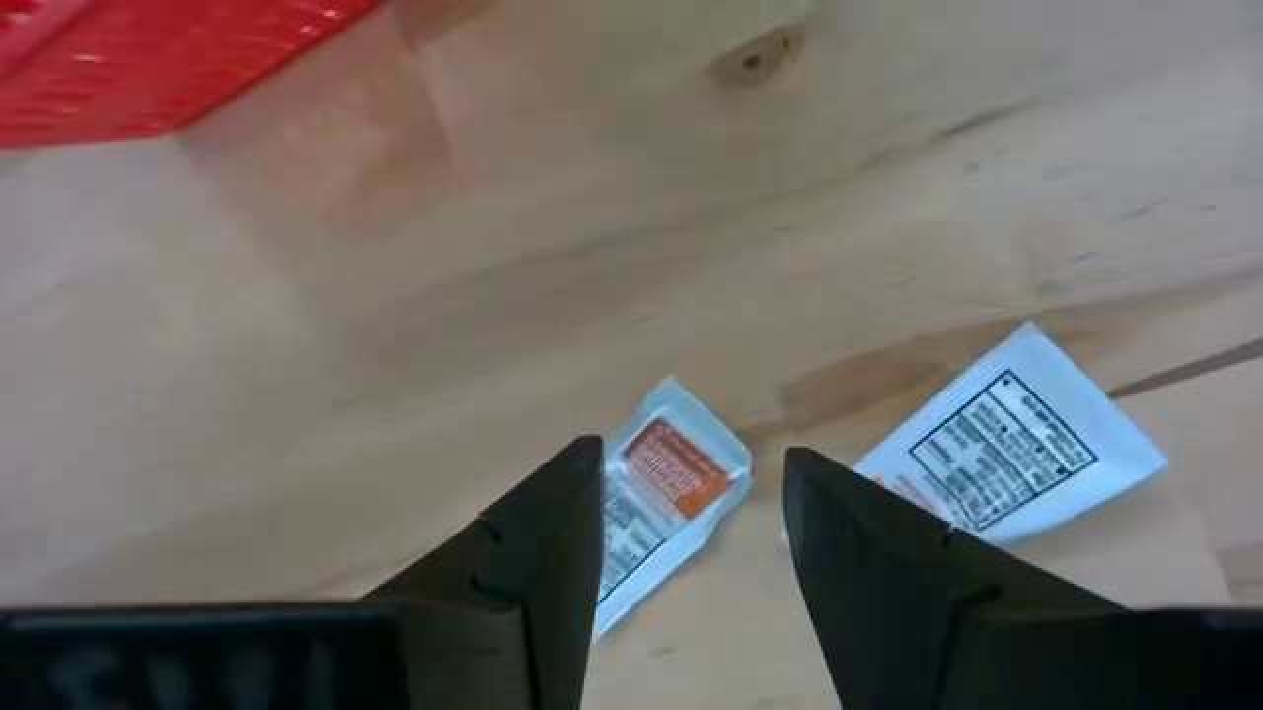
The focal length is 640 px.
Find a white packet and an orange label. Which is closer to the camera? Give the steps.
White packet: pixel (1019, 450), depth ≈ 12.0 cm
Orange label: pixel (668, 462), depth ≈ 14.1 cm
Compare the depths: 12.0 < 14.1
Closer: white packet
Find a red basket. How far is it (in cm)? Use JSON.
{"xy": [121, 68], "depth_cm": 12.1}
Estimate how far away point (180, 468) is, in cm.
18.3
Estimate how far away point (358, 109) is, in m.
0.15
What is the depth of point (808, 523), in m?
0.09
